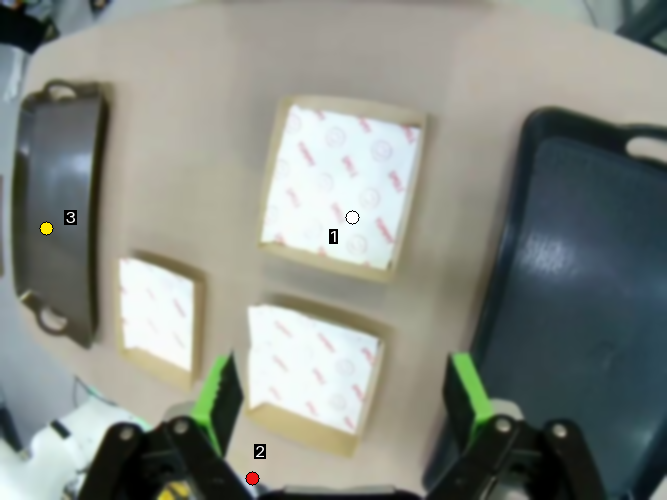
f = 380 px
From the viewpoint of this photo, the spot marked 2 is 0.44 m away.
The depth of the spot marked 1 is 0.34 m.
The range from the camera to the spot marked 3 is 0.50 m.
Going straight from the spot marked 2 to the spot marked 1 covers 0.37 m.
